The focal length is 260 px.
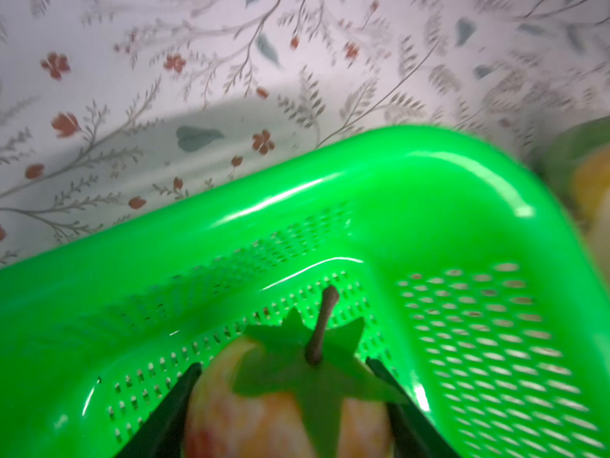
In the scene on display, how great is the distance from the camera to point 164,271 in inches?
3.00

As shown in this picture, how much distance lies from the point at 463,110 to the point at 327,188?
0.212 metres

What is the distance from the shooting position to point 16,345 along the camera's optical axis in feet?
0.222

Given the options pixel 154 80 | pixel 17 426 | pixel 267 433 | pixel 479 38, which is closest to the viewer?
pixel 267 433

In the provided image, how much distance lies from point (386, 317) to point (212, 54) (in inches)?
8.53

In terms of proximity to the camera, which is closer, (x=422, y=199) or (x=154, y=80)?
(x=422, y=199)

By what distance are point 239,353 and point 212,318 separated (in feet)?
0.298

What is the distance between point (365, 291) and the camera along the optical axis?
18.4 cm

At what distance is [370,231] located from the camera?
0.516 ft

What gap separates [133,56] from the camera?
0.169 m

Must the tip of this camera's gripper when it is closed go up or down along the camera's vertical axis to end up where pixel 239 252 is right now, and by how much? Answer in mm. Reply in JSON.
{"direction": "up", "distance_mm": 43}

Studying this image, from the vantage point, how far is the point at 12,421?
0.093 metres

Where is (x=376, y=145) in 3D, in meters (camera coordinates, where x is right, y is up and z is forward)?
(0.025, 0.027, 0.093)

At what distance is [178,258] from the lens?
0.248 ft

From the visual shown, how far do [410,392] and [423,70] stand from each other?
0.239 meters

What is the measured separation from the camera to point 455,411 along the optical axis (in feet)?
0.566

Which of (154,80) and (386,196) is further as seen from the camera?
(154,80)

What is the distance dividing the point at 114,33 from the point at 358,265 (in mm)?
228

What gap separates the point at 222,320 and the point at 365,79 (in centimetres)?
20.3

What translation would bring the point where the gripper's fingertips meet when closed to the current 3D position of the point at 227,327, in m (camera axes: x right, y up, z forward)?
(-0.040, -0.006, 0.062)

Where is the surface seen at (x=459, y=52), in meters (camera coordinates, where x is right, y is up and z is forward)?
(0.138, 0.148, 0.244)

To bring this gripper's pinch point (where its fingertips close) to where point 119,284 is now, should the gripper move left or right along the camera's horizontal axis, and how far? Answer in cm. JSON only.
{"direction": "left", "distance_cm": 4.5}

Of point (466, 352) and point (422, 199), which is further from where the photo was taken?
point (466, 352)

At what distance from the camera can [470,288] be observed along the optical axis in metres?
0.137

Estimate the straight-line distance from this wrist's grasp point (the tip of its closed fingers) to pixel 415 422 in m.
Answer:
0.045

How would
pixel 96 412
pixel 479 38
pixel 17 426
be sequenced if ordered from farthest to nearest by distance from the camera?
pixel 479 38 > pixel 96 412 > pixel 17 426

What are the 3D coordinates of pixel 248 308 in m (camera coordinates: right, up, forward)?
(-0.037, -0.047, 0.160)
